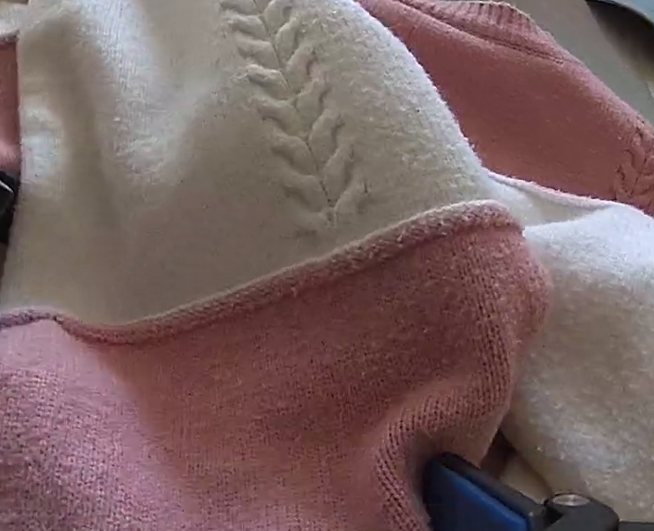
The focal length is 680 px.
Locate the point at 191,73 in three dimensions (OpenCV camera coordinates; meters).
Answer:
(-0.037, -0.055, 0.190)

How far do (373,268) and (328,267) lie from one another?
1.1 cm

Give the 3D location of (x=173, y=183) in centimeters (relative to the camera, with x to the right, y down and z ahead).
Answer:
(-4.0, -2.2, 17.9)

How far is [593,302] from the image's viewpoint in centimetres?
17.1

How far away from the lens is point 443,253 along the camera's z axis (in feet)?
0.504

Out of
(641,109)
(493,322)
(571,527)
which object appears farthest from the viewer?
(641,109)

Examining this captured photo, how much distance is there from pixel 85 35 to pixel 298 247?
4.33 inches

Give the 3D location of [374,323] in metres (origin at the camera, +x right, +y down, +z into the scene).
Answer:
(0.011, 0.013, 0.156)

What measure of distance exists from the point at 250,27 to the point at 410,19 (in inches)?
5.49

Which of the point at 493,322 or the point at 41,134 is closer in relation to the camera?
the point at 493,322

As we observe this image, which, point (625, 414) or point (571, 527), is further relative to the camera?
point (625, 414)

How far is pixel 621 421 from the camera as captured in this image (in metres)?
0.160

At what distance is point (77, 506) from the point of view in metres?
0.120

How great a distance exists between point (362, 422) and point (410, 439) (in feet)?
0.042

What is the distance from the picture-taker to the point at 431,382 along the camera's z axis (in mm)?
150

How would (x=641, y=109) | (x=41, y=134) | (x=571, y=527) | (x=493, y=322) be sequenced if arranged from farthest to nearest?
(x=641, y=109), (x=41, y=134), (x=493, y=322), (x=571, y=527)

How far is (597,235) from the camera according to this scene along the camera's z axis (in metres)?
0.184

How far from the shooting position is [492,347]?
0.145 meters

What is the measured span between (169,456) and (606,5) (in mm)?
519

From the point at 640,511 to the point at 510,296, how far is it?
64 mm

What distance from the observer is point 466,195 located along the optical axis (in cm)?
15.8

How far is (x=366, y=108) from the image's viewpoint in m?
0.172

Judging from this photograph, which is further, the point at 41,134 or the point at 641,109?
the point at 641,109
